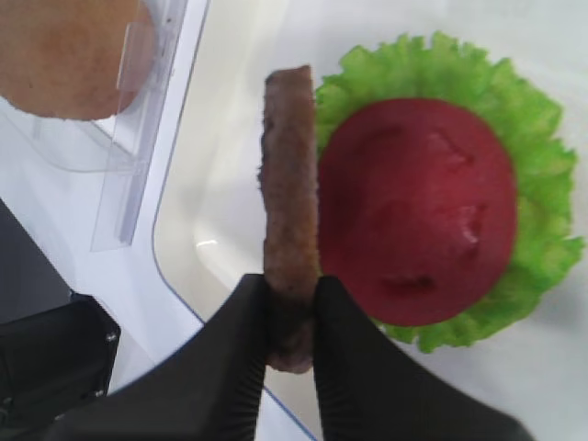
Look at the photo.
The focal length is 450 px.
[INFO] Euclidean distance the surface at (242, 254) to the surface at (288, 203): 15.6 cm
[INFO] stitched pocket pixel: not found
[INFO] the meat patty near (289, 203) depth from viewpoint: 10.8 cm
